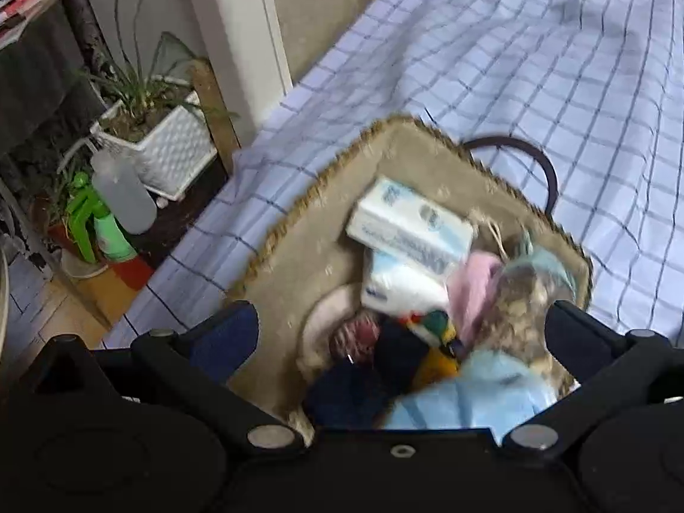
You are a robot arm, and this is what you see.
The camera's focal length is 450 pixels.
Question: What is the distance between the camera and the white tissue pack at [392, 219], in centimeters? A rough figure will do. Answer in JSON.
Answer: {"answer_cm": 26}

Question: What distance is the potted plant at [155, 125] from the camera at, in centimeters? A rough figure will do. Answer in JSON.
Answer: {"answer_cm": 50}

